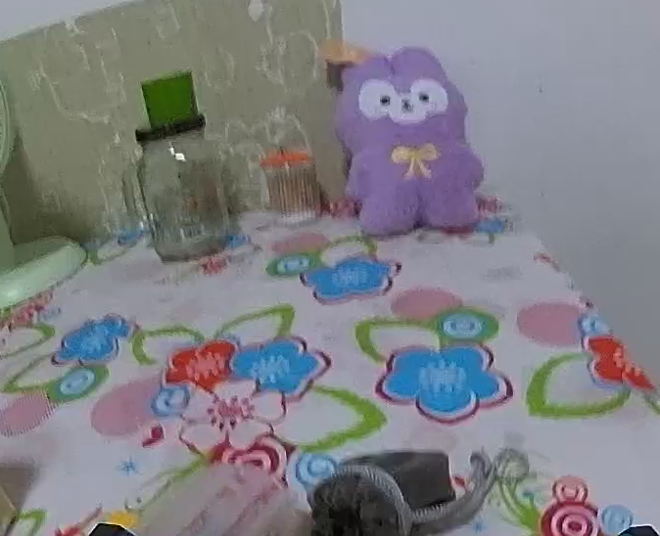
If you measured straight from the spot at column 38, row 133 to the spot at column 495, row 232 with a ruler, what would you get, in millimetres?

About 562 millimetres

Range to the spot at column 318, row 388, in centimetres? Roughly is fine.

About 36 centimetres

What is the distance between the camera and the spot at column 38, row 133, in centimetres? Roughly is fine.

About 70 centimetres

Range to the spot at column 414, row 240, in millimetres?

About 576 millimetres

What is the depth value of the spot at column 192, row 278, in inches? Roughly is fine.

About 22 inches

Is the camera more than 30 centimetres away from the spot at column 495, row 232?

Yep

